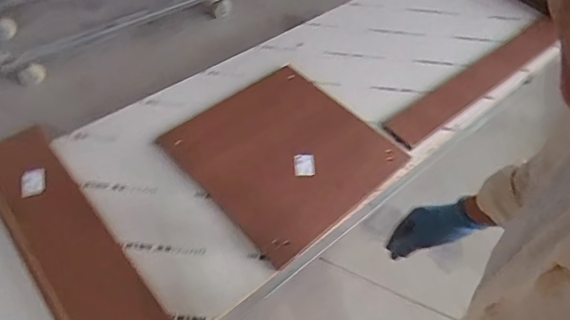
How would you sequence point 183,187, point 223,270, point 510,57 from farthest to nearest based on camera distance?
point 510,57, point 183,187, point 223,270

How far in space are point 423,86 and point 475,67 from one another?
0.180m

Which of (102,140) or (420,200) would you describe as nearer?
(102,140)

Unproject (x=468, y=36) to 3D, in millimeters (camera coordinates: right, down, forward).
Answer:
(661, -446, 1546)

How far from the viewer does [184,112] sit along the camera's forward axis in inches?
48.95

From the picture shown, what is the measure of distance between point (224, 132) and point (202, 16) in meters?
1.435

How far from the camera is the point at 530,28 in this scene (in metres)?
1.536

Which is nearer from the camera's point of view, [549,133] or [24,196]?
[24,196]

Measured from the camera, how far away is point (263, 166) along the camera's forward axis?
107.6cm

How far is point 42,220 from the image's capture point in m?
0.920

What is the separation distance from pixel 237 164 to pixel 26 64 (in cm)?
138.8

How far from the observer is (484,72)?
1376 millimetres

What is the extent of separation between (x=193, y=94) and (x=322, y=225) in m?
0.580

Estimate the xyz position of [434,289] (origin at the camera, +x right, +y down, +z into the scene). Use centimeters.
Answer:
(49.1, 42.7, 141.1)

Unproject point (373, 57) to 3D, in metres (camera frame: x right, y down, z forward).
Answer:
(0.297, -0.344, 1.443)

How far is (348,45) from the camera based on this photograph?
1442 millimetres

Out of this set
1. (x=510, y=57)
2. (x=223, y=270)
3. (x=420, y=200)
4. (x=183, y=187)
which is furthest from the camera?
(x=420, y=200)

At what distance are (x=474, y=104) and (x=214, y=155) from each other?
774mm

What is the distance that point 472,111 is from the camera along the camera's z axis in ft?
4.099

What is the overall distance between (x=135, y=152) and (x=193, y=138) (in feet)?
0.509

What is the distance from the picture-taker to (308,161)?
41.96 inches

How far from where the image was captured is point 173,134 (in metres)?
1.103
